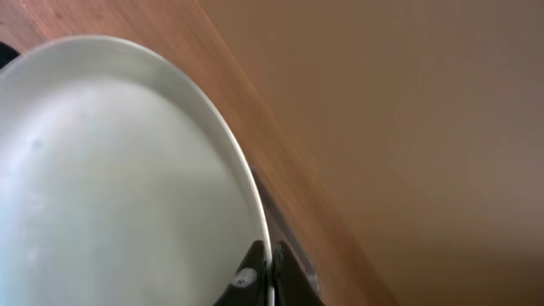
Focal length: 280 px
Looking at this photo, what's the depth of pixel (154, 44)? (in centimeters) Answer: 43.8 centimeters
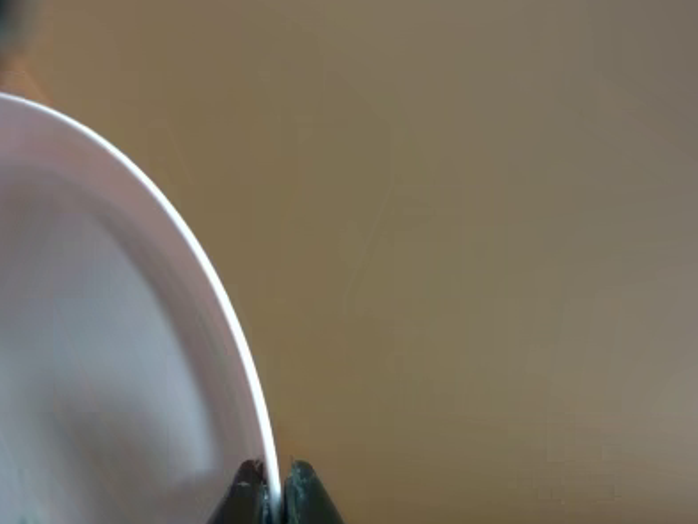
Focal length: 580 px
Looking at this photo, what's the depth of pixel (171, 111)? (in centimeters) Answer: 59.1 centimeters
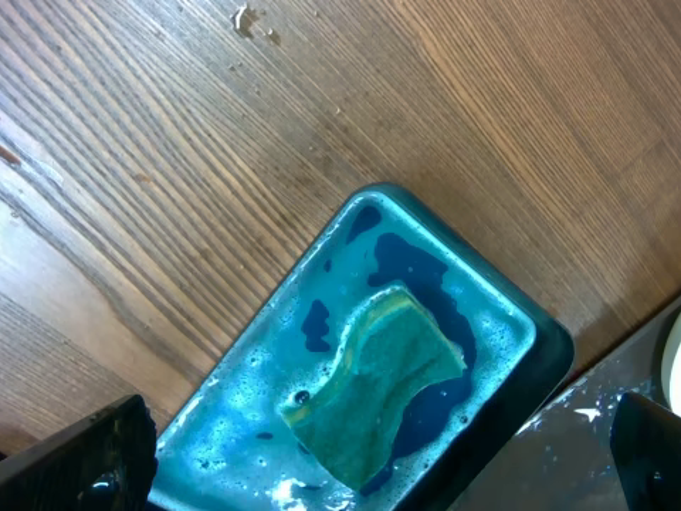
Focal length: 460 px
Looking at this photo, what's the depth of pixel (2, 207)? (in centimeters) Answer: 26.9 centimeters
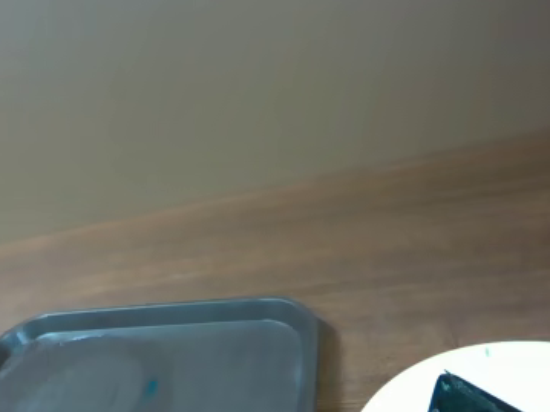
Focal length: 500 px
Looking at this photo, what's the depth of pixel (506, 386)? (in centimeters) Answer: 28.2 centimeters
